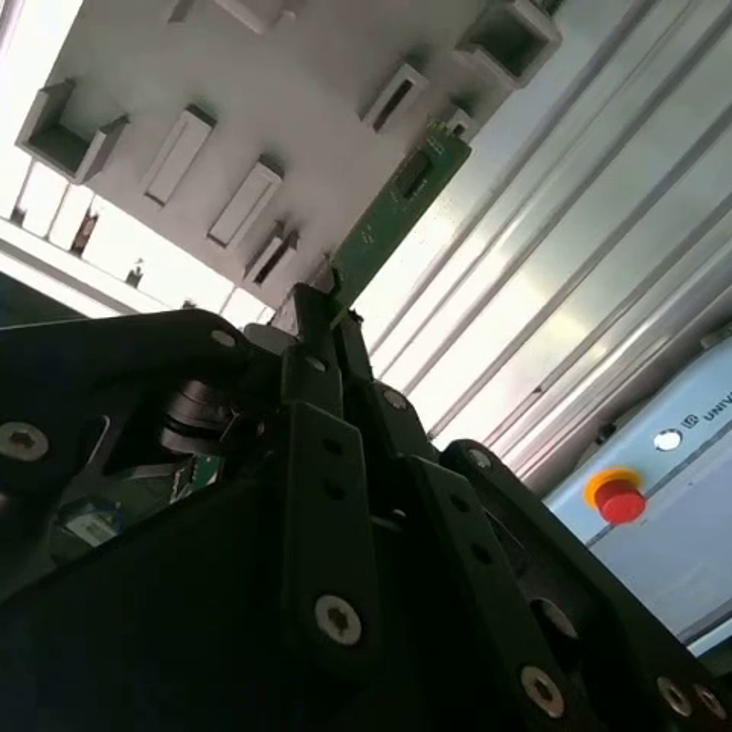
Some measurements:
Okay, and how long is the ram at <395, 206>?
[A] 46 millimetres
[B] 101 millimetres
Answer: A
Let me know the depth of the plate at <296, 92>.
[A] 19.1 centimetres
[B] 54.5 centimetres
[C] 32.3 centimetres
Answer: C
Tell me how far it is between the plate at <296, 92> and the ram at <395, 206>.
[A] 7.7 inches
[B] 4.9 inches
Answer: A
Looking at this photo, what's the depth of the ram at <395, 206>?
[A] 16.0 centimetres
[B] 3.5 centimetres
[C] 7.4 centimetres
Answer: A
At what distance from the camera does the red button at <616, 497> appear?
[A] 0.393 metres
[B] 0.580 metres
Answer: A
